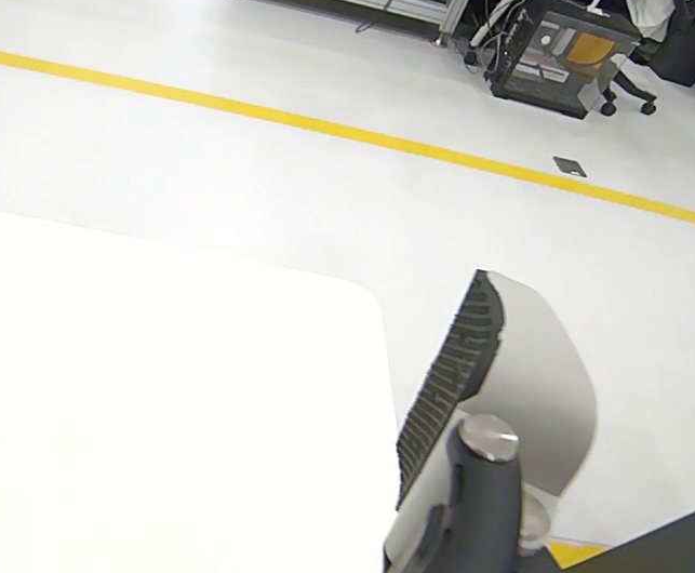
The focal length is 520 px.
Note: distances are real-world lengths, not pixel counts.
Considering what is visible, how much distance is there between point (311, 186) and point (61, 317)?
1.359m

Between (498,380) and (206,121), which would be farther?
(206,121)

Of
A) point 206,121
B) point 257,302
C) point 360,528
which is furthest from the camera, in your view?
point 206,121

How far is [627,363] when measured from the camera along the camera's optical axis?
1586 millimetres

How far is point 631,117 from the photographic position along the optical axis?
290.2 cm

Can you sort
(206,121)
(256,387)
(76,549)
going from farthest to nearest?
(206,121) > (256,387) > (76,549)

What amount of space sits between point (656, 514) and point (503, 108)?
1788mm

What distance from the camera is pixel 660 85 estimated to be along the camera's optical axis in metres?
3.396

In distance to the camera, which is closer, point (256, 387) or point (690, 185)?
point (256, 387)

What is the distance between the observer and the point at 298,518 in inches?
12.41

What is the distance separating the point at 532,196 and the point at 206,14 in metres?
1.622

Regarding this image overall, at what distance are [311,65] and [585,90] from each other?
1338 mm

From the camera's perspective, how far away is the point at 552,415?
0.325 ft

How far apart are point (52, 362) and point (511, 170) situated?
2032 mm

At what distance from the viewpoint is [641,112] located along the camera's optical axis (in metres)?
2.989

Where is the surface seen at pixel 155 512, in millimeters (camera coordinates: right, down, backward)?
(-113, 135, -287)

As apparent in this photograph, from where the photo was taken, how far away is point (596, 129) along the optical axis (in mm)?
2660

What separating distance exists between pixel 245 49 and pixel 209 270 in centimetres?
205.3

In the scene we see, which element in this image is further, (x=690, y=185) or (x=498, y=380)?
(x=690, y=185)

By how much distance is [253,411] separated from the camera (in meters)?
0.354

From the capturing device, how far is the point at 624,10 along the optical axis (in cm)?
263.6

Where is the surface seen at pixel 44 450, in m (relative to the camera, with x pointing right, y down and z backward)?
(-0.185, 0.102, -0.286)

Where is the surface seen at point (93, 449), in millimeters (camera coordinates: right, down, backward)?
(-158, 103, -298)
